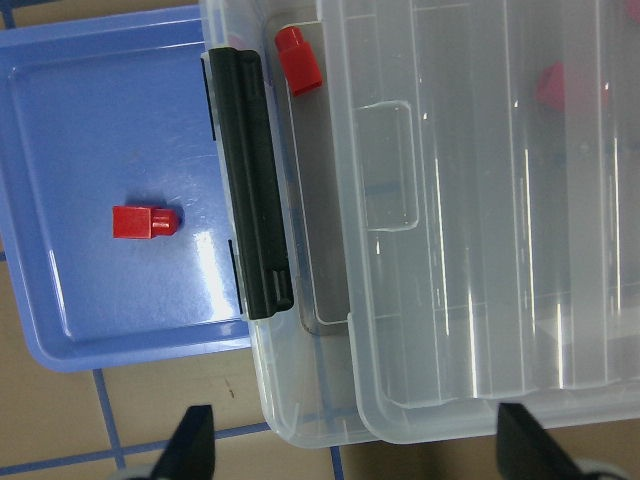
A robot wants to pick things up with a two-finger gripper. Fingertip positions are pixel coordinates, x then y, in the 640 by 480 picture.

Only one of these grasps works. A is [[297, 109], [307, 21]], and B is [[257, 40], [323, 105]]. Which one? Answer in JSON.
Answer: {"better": "A", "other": "blocked"}

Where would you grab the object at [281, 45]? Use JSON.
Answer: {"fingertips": [[271, 73], [322, 52]]}

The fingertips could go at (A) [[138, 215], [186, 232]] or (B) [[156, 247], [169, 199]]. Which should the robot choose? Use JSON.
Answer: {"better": "B", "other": "finger_hits_object"}

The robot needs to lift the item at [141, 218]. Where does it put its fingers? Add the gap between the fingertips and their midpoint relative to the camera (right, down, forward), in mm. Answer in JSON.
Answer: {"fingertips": [[150, 195], [150, 246]], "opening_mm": 53, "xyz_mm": [-176, -19, 468]}

